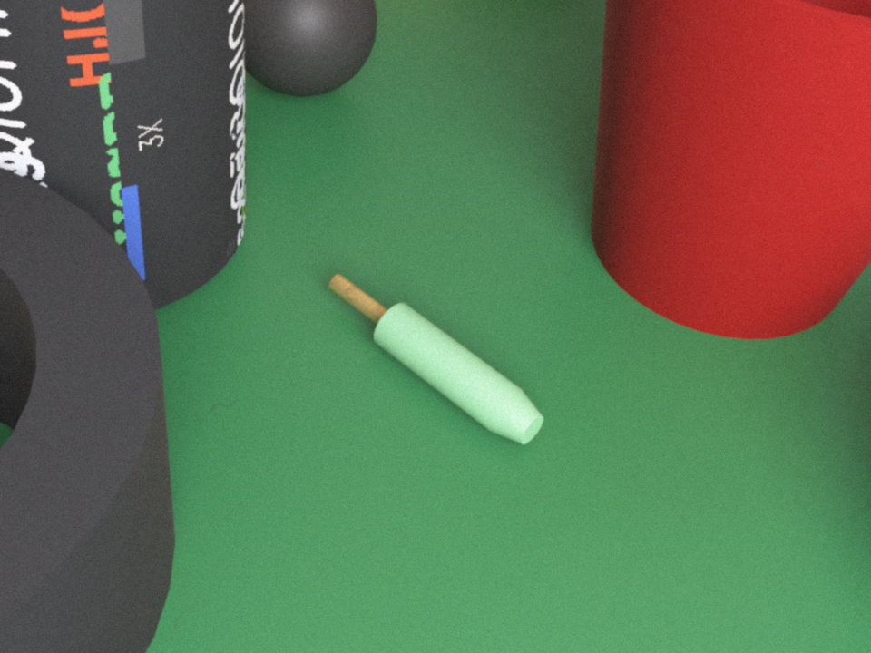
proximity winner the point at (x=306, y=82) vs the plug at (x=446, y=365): the plug at (x=446, y=365)
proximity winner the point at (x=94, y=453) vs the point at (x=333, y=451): the point at (x=94, y=453)
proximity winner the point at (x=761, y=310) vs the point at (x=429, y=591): the point at (x=429, y=591)
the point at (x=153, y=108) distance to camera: 0.21 m
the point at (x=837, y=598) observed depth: 0.22 m
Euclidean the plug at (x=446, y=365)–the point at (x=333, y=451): 0.03 m
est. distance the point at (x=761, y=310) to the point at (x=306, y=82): 0.13 m
